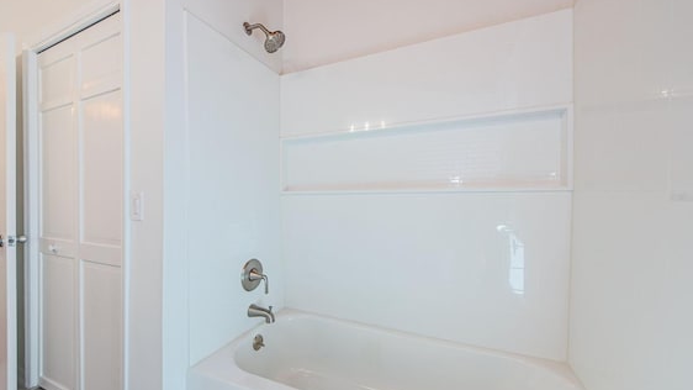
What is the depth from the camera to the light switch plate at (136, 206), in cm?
125.9
